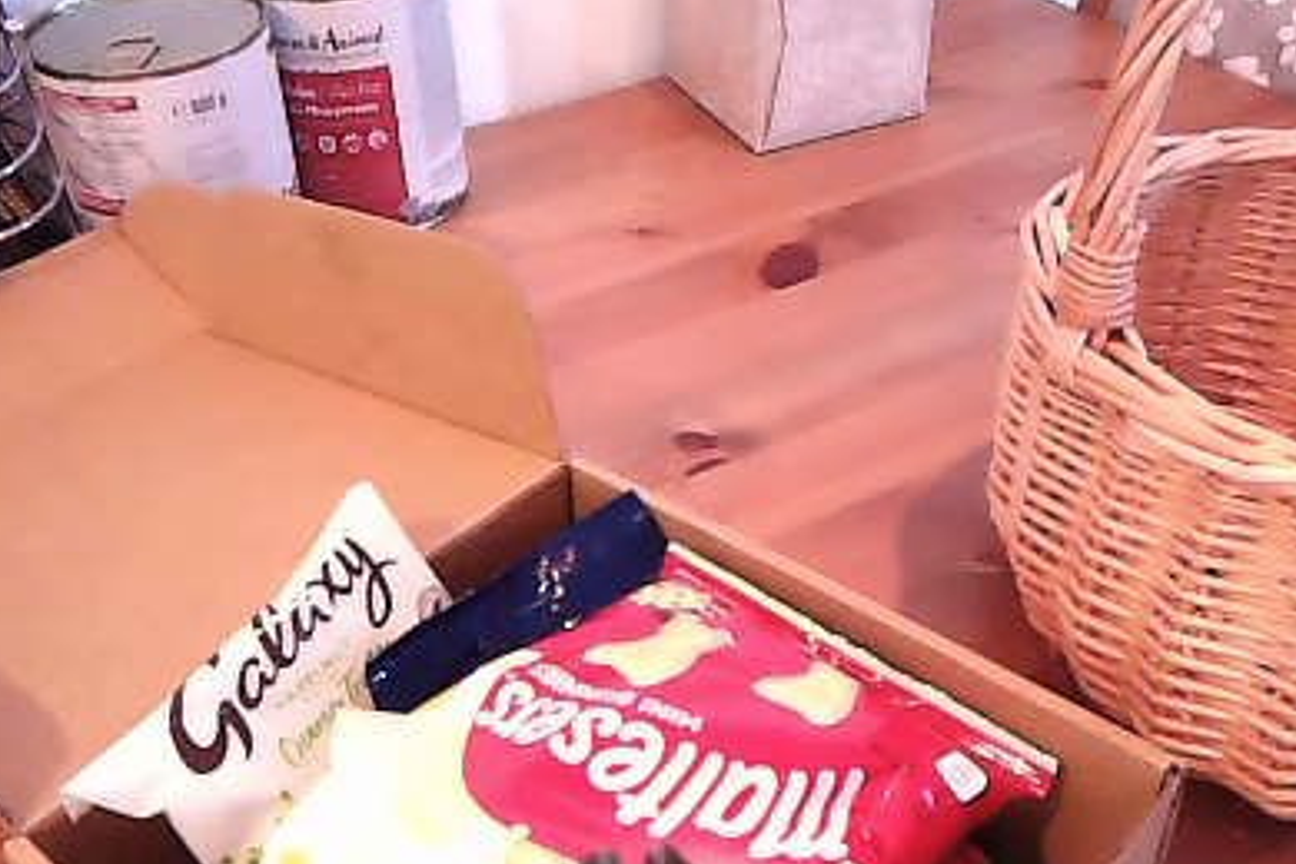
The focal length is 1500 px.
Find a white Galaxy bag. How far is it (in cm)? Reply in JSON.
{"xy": [277, 702], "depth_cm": 36.5}
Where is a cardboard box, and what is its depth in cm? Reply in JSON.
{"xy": [131, 556], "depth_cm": 44.6}
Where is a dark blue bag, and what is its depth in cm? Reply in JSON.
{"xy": [510, 603], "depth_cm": 41.2}
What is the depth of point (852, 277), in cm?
65.6
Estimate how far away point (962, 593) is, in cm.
49.3
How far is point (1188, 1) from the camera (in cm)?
35.3
